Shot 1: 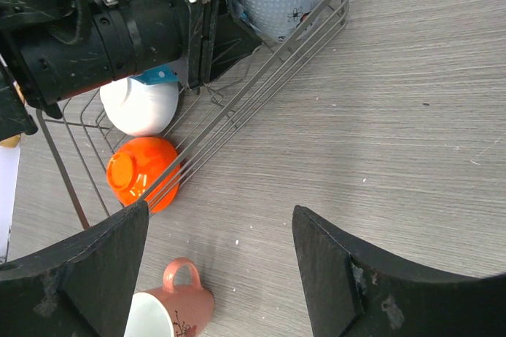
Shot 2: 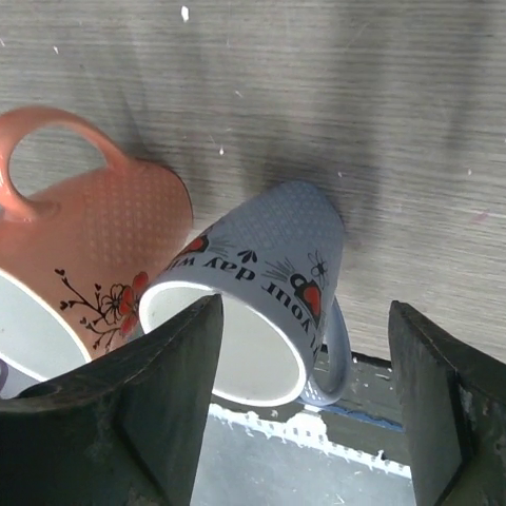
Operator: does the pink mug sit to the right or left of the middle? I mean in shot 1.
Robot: left
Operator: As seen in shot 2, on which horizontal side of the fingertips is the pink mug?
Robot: left
